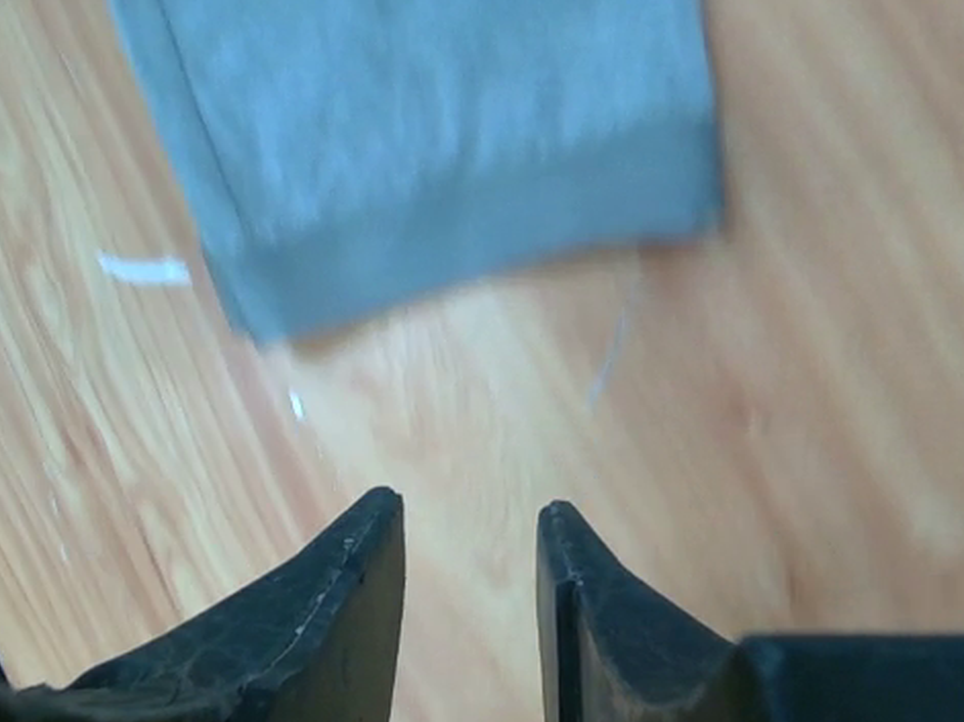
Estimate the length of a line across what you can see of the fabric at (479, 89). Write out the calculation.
Physical size ≈ 17.7 cm
Edges: (161, 133), (706, 58)
Size in pixels = √((706 - 161)² + (133 - 58)²) = 550 px
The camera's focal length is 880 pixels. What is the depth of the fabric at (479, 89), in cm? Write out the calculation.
Depth = focal length × physical size / size in pixels = 880 × 17.7 / 550 = 28.3 cm
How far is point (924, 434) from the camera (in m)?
0.26
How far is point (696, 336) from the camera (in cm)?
26.8
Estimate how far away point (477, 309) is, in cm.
27.8
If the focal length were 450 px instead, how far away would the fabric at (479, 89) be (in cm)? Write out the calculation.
Depth = focal length × physical size / size in pixels = 450 × 17.7 / 550 = 14.5 cm
